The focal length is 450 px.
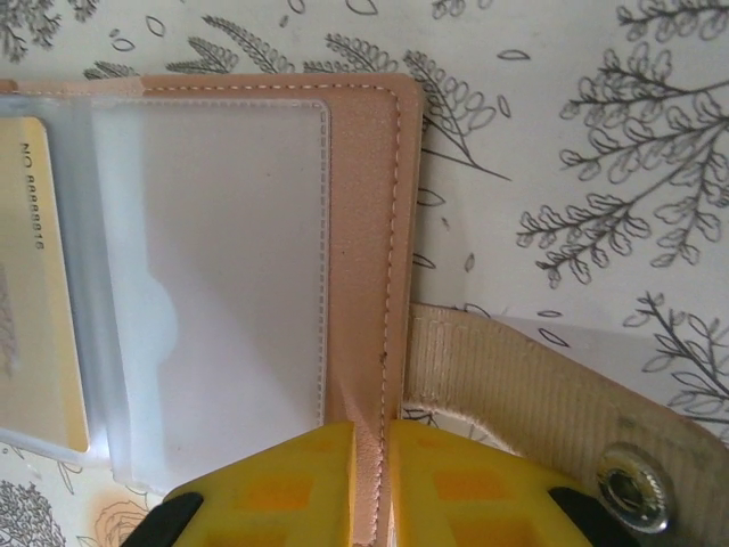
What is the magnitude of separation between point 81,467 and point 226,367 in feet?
0.265

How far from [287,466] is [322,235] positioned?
0.041m

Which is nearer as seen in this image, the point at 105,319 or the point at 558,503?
the point at 558,503

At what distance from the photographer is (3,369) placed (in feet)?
0.416

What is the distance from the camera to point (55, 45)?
107mm

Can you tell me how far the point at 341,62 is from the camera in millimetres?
83

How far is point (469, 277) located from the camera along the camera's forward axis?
8.3 cm

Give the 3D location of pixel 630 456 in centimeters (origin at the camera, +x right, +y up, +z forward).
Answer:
(4.1, -2.8, 6.8)

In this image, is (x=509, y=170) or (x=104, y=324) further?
(x=104, y=324)

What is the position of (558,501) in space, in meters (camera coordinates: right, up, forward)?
(0.026, -0.031, 0.061)

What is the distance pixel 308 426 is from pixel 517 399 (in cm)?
4.4

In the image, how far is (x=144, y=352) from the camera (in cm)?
10.7

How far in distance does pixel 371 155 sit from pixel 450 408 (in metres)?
0.050

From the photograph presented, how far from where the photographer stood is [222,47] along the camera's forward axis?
0.299 feet

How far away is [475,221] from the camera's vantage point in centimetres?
8.0

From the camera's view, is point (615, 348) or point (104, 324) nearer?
point (615, 348)

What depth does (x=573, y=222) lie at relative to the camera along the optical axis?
0.245 ft

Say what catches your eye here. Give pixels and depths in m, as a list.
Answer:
- card holder (359, 228): 0.082 m
